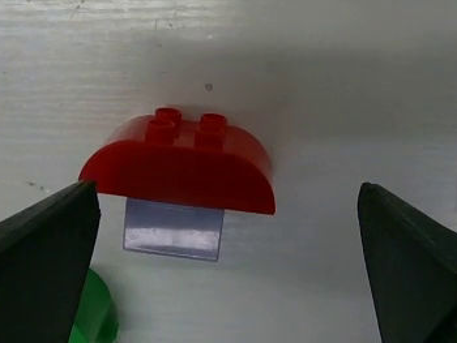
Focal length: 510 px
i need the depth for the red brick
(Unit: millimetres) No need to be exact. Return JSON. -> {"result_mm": 158}
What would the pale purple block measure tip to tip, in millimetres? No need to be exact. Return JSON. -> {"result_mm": 31}
